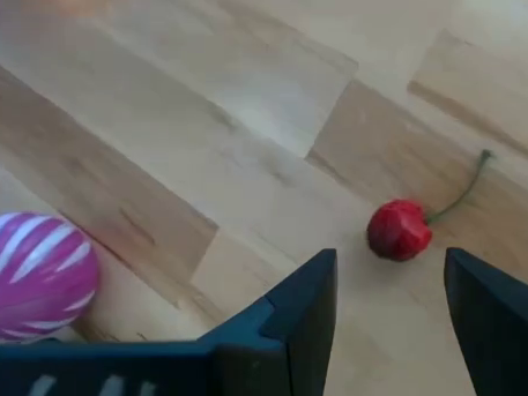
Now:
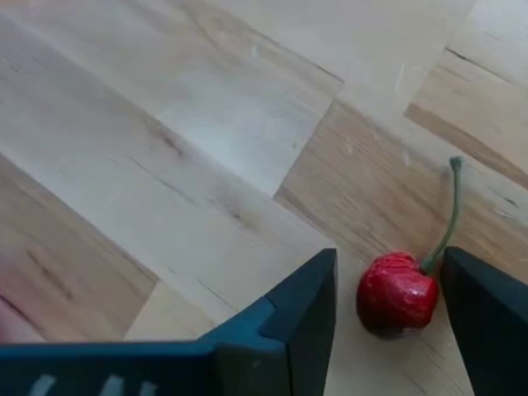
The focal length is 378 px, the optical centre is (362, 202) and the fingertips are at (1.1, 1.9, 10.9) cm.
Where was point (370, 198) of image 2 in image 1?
[379, 156]
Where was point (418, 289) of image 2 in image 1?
[418, 230]
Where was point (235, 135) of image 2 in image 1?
[273, 111]
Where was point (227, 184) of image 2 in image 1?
[267, 150]
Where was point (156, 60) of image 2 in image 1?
[209, 53]
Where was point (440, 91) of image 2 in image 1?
[435, 69]
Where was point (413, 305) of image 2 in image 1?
[413, 241]
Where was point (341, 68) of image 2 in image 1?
[355, 53]
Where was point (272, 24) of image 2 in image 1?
[298, 17]
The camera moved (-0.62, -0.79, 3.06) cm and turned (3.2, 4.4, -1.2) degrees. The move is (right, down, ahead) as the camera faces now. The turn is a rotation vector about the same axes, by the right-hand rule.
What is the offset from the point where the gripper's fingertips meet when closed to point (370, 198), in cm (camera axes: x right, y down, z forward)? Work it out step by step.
In image 1: (379, 156)
Lens distortion: small
Without the rotation = (379, 156) rotated by (-3.2, -4.4, 1.2) degrees = (351, 177)
Parallax in y = 177 − 198 = -21 px
Pixels from centre = 177 − 202 = -25 px
Depth = (focal length × move down − pixels from centre × move ahead) / parallax = (378 × (-0.79) − (-25) × 3.06) / (-21) = (-298.62 − (-76.5)) / (-21) = -222.12 / (-21) = 10.6 cm
Right of the camera = (x − centre x) × depth / focal length = (370 − 362) × 10.6 / 378 = 0.2 cm
Down from the camera = (y − centre y) × depth / focal length = (198 − 202) × 10.6 / 378 = -0.1 cm
Offset = (right, down, depth) − fingertips = (0.2, -0.1, 10.6) − (1.1, 1.9, 10.9) = (-0.9, -2.0, -0.3) cm
If I closed now, would that point be between the fingertips? no
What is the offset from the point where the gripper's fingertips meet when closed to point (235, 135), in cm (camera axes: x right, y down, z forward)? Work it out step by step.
In image 1: (273, 111)
Lens distortion: small
Without the rotation = (273, 111) rotated by (-3.2, -4.4, 1.2) degrees = (245, 129)
Parallax in x = 245 − 235 = 10 px
Pixels from centre = 245 − 362 = -117 px
Depth = (focal length × move right − pixels from centre × move ahead) / parallax = (378 × (-0.62) − (-117) × 3.06) / 10 = (-234.36 − (-358.02)) / 10 = 123.66 / 10 = 12.4 cm
Right of the camera = (x − centre x) × depth / focal length = (235 − 362) × 12.4 / 378 = -4.2 cm
Down from the camera = (y − centre y) × depth / focal length = (135 − 202) × 12.4 / 378 = -2.2 cm
Offset = (right, down, depth) − fingertips = (-4.2, -2.2, 12.4) − (1.1, 1.9, 10.9) = (-5.3, -4.1, 1.5) cm
If I closed now, would that point be between the fingertips? no
